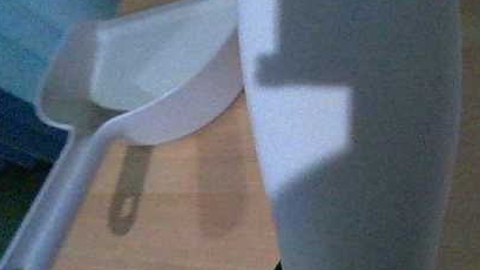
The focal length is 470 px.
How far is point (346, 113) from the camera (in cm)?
6.7
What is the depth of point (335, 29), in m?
0.07
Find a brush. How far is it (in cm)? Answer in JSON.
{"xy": [339, 166], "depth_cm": 6.8}
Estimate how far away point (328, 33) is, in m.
0.07
